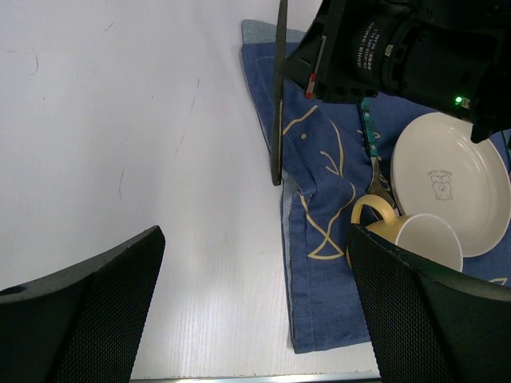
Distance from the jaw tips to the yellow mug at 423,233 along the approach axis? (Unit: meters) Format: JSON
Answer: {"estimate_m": 0.089}
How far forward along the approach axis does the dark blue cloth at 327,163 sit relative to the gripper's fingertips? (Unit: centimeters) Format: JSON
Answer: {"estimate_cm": 16.5}
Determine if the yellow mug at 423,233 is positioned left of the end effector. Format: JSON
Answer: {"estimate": false}
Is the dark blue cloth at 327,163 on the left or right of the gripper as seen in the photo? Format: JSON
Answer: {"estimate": "right"}
